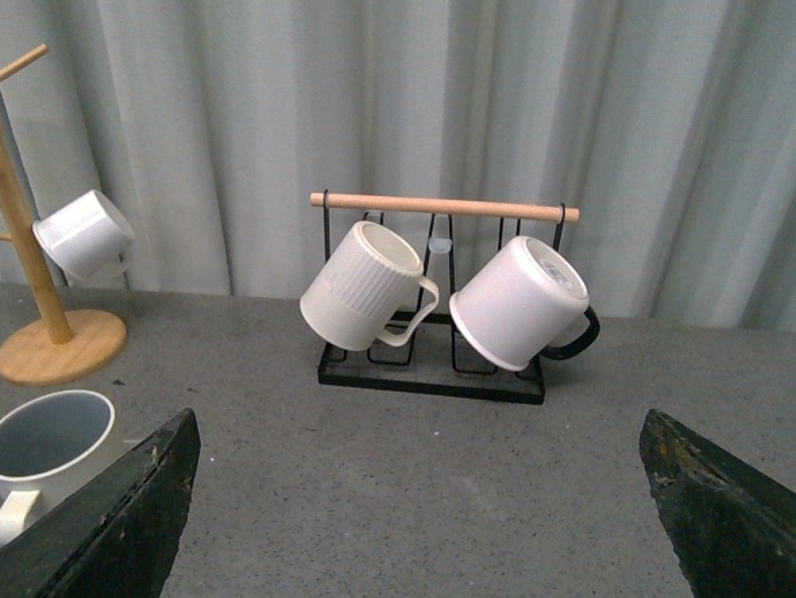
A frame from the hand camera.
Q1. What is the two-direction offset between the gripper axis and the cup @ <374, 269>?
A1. Left: 0.1 cm / down: 13.5 cm.

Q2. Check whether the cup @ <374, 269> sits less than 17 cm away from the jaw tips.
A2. No.

